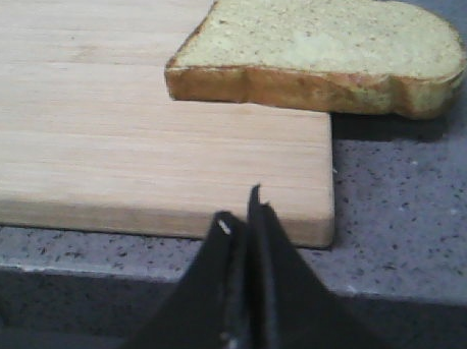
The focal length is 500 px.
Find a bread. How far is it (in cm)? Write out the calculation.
Pixel: (320, 51)
Opposite edges: (187, 40), (466, 62)
Apparent size = √((466 - 187)² + (62 - 40)²) = 280 px
Real size ≈ 14.0 cm
Depth = focal length × real size / apparent size = 500 × 14.0 / 280 = 25.0 cm
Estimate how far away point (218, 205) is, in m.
0.186
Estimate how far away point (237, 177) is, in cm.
19.9
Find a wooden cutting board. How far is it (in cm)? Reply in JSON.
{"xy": [66, 101], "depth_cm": 25.2}
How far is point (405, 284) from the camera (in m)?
0.172
